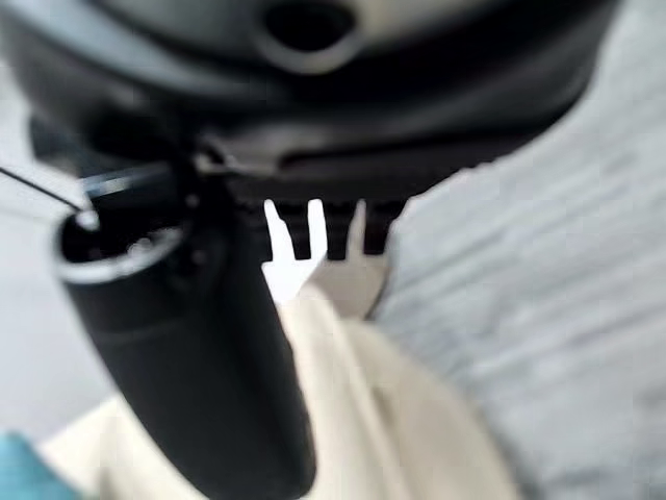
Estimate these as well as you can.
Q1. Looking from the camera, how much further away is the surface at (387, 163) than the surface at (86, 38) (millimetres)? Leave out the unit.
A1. 23

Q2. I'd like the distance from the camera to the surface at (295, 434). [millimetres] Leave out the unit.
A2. 90

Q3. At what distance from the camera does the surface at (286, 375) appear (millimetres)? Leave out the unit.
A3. 85

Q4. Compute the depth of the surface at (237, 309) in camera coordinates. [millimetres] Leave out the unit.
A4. 69

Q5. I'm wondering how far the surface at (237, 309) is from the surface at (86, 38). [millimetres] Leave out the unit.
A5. 50

